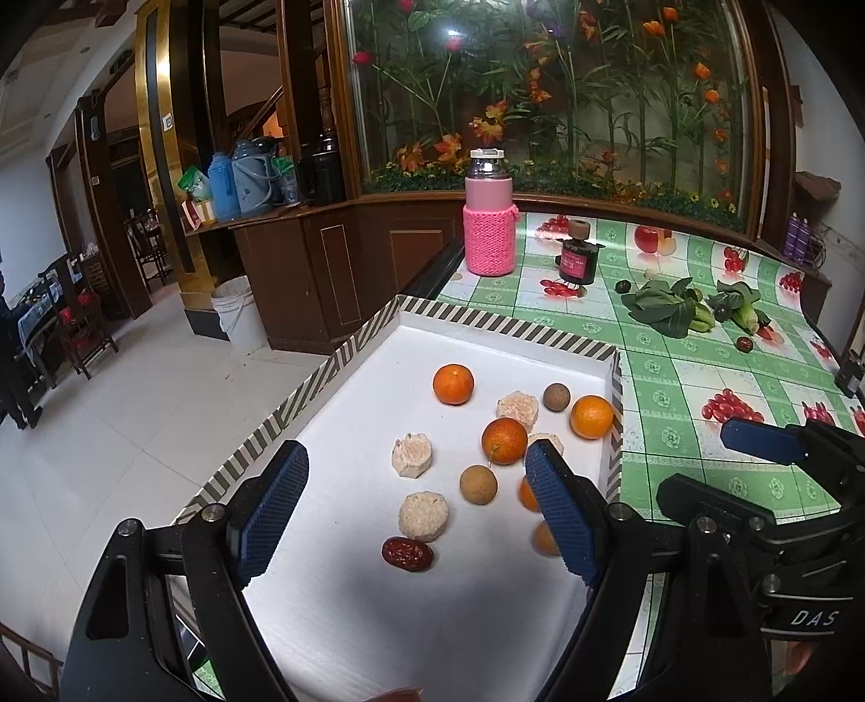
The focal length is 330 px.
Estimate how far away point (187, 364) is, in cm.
168.1
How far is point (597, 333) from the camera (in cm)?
33.6
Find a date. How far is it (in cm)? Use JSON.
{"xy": [410, 554], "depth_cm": 15.3}
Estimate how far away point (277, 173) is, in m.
1.252
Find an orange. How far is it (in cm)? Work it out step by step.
Location: (452, 381)
Edges: (432, 384), (473, 384)
Size in pixels = 473 − 432 = 41 px
True size ≈ 3.1 cm
Depth = focal length × true size / size in pixels = 330 × 3.1 / 41 = 25.0 cm
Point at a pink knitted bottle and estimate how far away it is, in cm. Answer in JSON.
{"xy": [491, 215], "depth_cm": 41.5}
